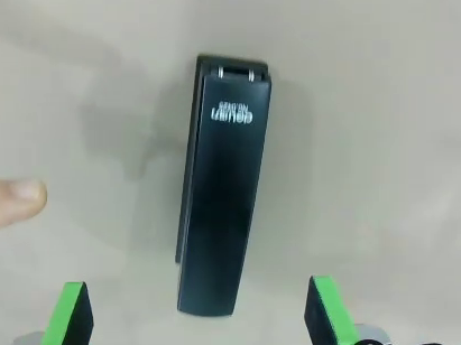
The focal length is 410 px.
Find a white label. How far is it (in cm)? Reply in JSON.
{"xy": [229, 112], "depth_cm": 15.9}
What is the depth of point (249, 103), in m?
0.159
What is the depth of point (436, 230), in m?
0.227
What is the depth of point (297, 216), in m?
0.223
